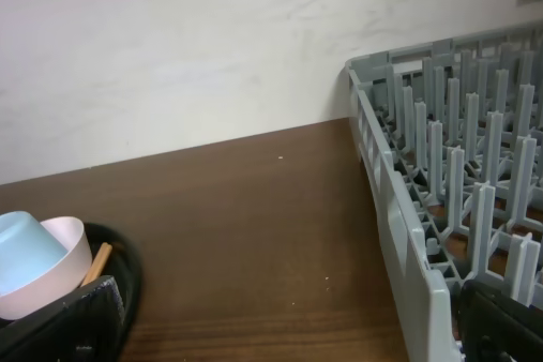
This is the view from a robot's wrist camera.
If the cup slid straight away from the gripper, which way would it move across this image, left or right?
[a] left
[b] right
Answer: a
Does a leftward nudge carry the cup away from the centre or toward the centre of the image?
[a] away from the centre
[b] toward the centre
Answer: a
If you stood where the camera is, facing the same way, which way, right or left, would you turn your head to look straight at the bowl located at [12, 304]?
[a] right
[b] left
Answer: b
